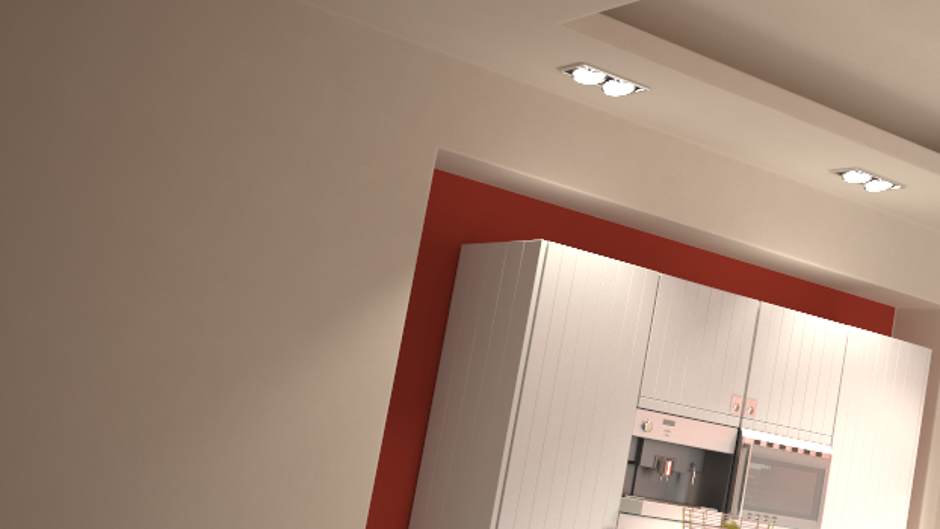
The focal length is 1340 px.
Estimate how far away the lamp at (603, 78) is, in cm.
580.2
